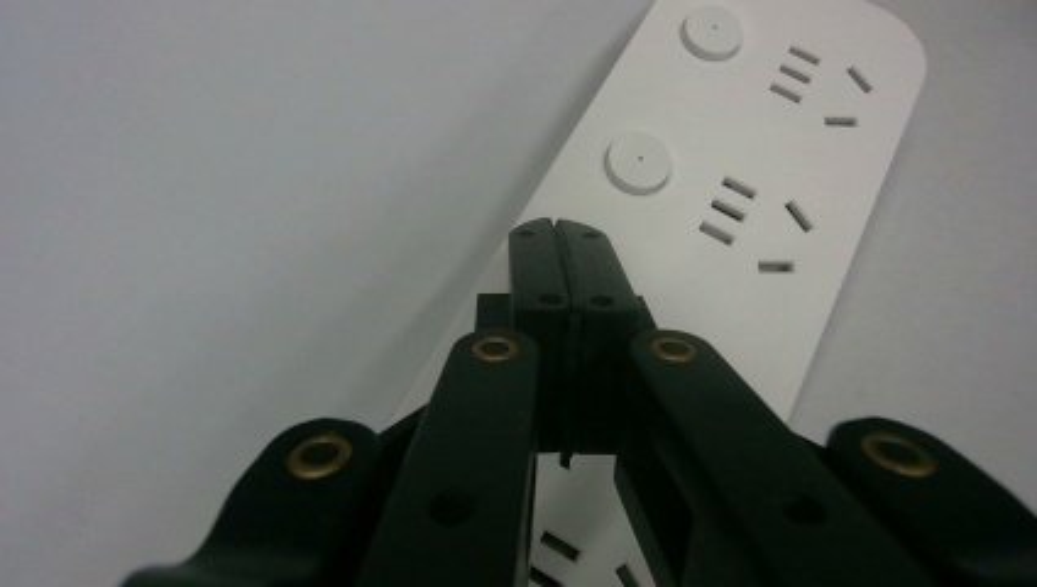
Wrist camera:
How far should the jaws open to grab the round button at x=639, y=165?
Answer:
1.4 centimeters
distance camera the round button at x=639, y=165
Answer:
12.1 centimeters
Give the depth of the power strip relative to the camera.
Answer:
12.3 centimeters
